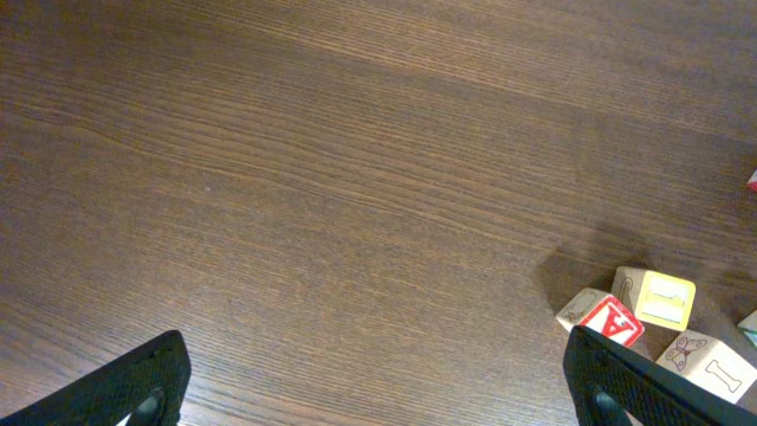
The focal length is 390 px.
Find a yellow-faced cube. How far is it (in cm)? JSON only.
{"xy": [655, 295], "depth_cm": 22.8}
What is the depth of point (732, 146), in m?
0.262
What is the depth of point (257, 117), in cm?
28.1
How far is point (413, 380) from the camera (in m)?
0.261
